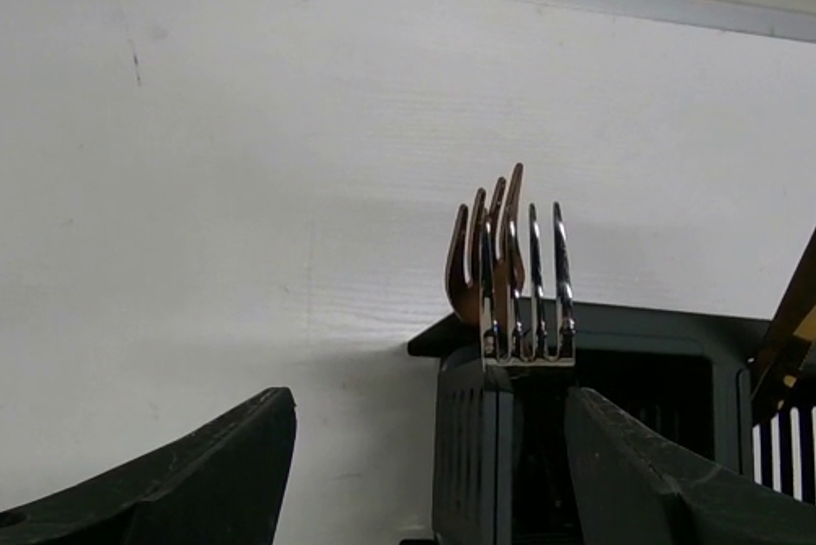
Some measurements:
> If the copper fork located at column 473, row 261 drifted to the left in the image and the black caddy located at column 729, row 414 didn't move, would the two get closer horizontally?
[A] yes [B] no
B
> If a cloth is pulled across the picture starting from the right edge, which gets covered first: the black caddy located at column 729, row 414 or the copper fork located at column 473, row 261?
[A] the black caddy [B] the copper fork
A
